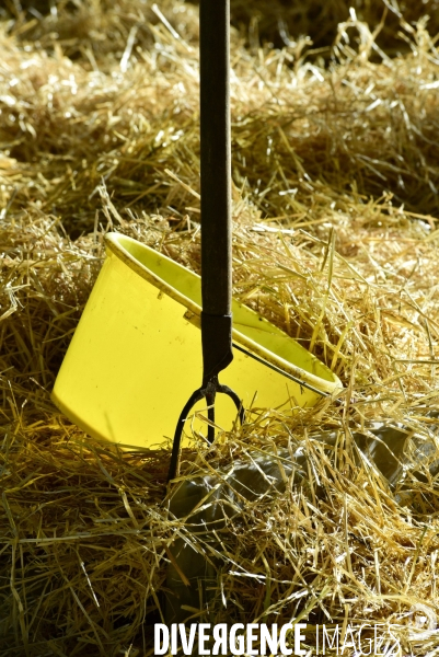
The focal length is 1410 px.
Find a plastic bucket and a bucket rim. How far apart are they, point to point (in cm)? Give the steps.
Plastic bucket: at (166, 354), depth ≈ 157.8 cm
Bucket rim: at (238, 335), depth ≈ 152.9 cm
Difference in the image plane ≈ 8.2 cm
Depth difference = 157.8 - 152.9 = 4.9 cm
Distance = √(difference in the image plane² + depth difference²) = √(8.2² + 4.9²) = 9.6 cm
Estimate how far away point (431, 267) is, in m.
2.06
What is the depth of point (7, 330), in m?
1.87
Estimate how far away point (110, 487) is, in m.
1.57
